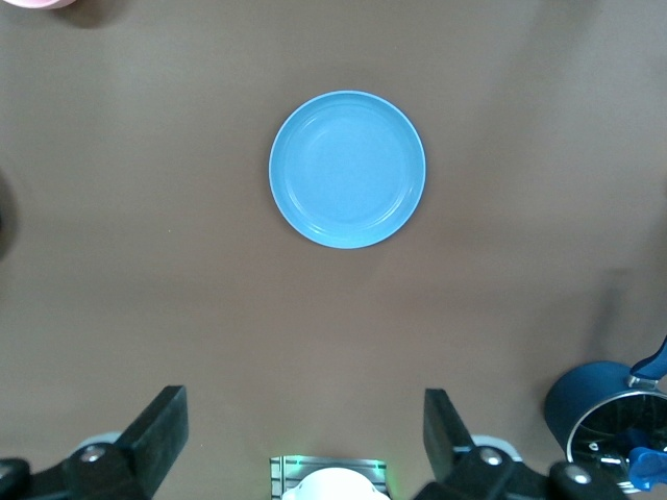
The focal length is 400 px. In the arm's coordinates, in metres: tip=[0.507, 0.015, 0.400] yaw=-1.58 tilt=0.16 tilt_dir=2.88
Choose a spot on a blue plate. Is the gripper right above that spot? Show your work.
Blue plate: pixel (348, 160)
Spot straight below the gripper: (336, 216)
Offset right in the picture ≈ 0.016 m
Offset up in the picture ≈ 0.073 m
Picture right, in the arm's axes = (cos(yaw), sin(yaw)) = (cos(-1.58), sin(-1.58)) = (-0.009, -1.000)
Picture up, in the arm's axes = (-sin(yaw), cos(yaw)) = (1.000, -0.009)
Move = offset right × picture right + offset up × picture up = 0.016 × (-0.009, -1.000) + 0.073 × (1.000, -0.009) = (0.073, -0.017) m
New position = tip + move = (0.507, 0.015) + (0.073, -0.017) = (0.580, -0.002) m
Distance to move = √(0.073² + (-0.017)²) = 0.075 m
Lined up (within 0.02 m)? 0.075 ≥ 0.02, so no
